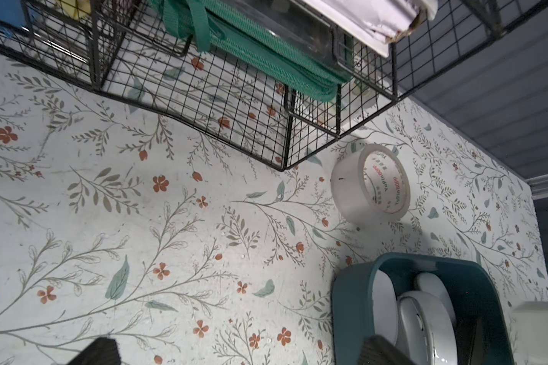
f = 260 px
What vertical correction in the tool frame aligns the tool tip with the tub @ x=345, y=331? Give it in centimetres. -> The gripper's vertical error to the tub @ x=345, y=331, expressed in its own frame, is 14.6 cm down.
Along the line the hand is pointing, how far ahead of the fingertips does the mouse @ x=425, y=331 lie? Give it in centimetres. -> About 15.1 cm, forward only.
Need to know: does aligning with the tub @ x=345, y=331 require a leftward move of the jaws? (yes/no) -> No
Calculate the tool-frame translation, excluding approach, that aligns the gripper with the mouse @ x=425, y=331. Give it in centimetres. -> Move the gripper 23.1 cm to the right and 18.4 cm down.
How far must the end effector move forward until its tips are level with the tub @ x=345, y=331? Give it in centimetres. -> Roughly 12.1 cm.
